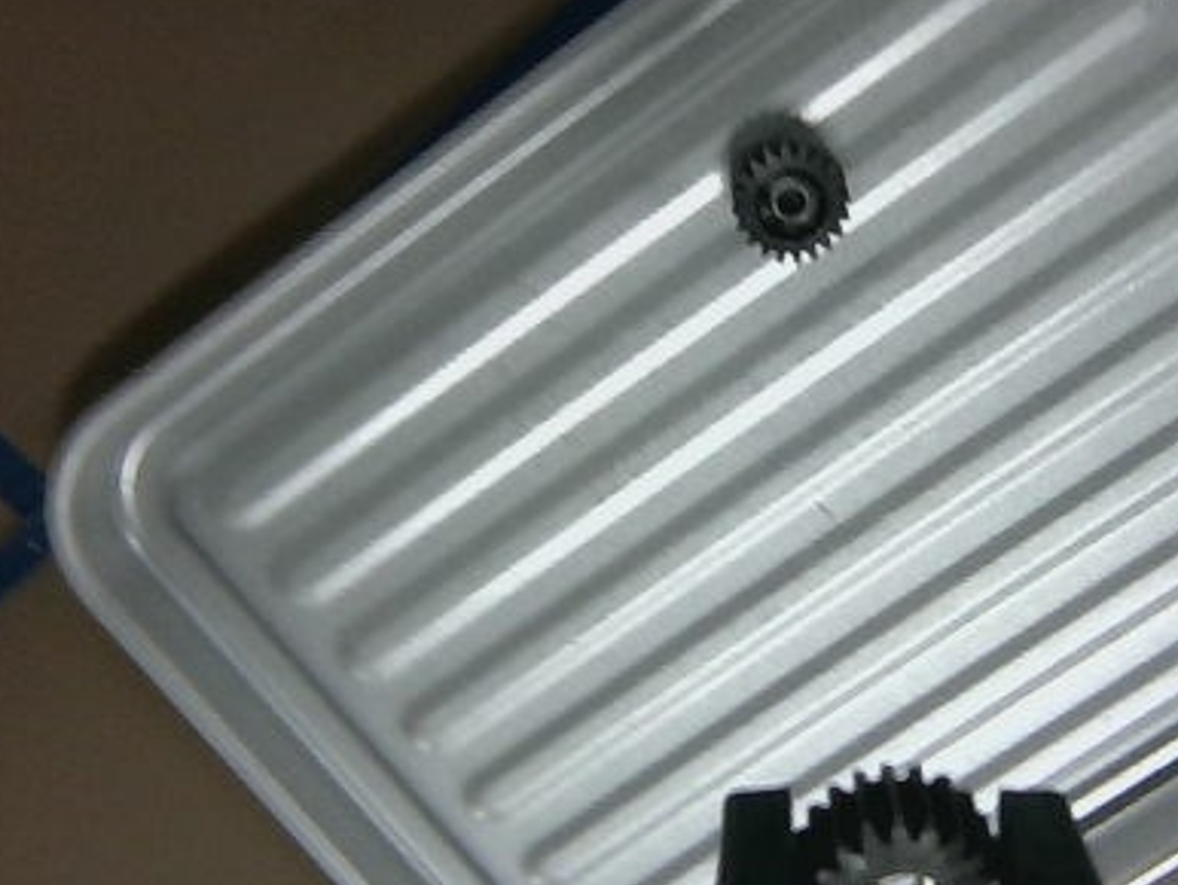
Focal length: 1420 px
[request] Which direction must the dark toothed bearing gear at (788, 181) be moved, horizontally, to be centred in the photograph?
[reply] left
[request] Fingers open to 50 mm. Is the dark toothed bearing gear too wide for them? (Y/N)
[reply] N.
